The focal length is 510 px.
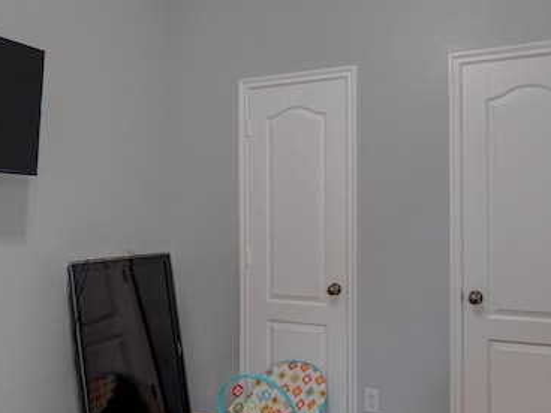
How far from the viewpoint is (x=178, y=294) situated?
10.6 ft

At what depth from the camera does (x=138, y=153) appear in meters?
3.07

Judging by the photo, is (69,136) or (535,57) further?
(69,136)

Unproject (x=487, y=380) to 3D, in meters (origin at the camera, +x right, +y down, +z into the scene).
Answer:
(1.00, 0.82, 2.28)

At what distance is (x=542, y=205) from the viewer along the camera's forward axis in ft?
7.10

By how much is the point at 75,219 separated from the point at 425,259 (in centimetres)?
175

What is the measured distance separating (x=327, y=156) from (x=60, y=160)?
51.1 inches

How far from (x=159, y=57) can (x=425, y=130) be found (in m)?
1.69

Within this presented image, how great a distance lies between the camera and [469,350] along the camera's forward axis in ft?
7.64

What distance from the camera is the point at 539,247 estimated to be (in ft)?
7.12

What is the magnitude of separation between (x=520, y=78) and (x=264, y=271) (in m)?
1.66

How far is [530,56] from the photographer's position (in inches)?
86.7

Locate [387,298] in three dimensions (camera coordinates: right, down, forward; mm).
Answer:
(571, 469, 2553)

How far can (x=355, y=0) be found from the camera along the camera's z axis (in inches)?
105

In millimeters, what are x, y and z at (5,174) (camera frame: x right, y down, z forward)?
(-1141, -136, 2409)

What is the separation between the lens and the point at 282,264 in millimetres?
2851

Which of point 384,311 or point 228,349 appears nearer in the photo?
point 384,311

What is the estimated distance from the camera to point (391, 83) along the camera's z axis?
8.37 ft

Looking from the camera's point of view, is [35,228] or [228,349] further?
[228,349]

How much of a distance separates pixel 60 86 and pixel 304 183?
127cm

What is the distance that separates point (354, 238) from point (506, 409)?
3.57 ft
